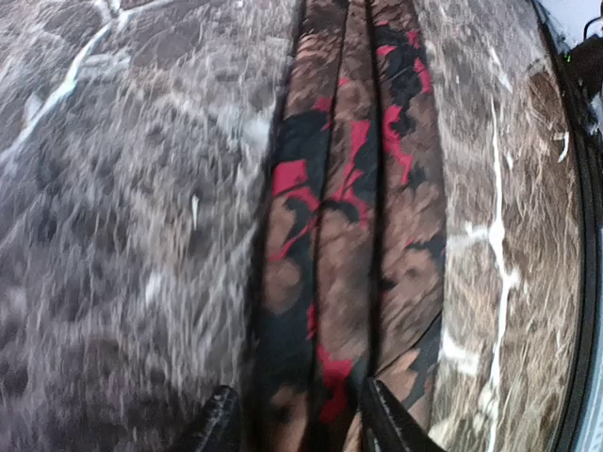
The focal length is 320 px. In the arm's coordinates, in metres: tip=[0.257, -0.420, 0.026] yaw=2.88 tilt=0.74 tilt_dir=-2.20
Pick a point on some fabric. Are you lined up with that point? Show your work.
Fabric: pixel (350, 310)
Going straight down, the gripper lands at: (298, 396)
Error right in the picture ≈ 0.019 m
Error up in the picture ≈ 0.029 m
Picture right, in the arm's axes = (cos(yaw), sin(yaw)) = (cos(2.88), sin(2.88)) = (-0.966, 0.259)
Picture up, in the arm's axes = (-sin(yaw), cos(yaw)) = (-0.259, -0.966)
Move = error right × picture right + error up × picture up = 0.019 × (-0.966, 0.259) + 0.029 × (-0.259, -0.966) = (-0.026, -0.023) m
Target = tip + move = (0.257, -0.420) + (-0.026, -0.023) = (0.231, -0.443) m
Length of the move = √((-0.026)² + (-0.023)²) = 0.035 m
Lined up (within 0.02 m)? 0.035 ≥ 0.02, so no
